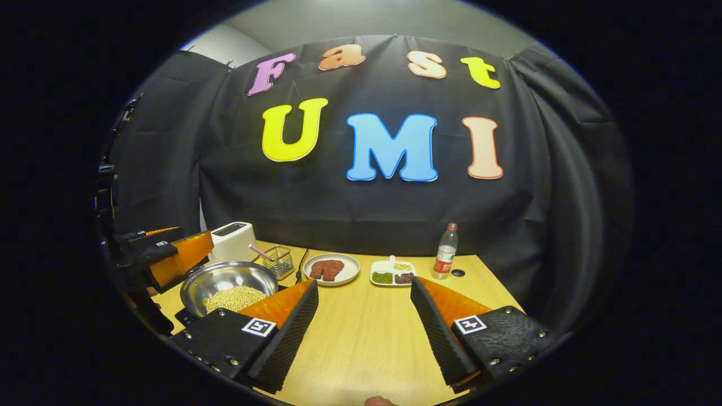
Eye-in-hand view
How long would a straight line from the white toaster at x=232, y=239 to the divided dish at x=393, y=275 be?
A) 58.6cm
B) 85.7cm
A)
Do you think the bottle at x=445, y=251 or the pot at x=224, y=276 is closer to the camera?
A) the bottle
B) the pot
B)
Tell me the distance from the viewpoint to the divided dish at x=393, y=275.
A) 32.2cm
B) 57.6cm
B)
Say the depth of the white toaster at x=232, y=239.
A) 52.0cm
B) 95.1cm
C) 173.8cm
A)
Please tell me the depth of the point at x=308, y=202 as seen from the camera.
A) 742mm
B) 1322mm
A)
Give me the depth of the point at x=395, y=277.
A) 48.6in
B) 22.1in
B)
